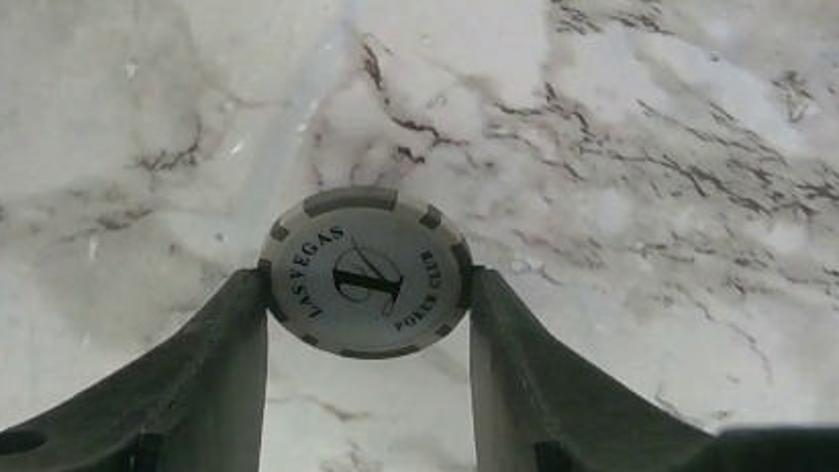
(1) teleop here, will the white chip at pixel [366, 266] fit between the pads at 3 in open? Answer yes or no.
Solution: Yes
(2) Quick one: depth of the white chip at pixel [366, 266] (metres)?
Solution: 0.146 m
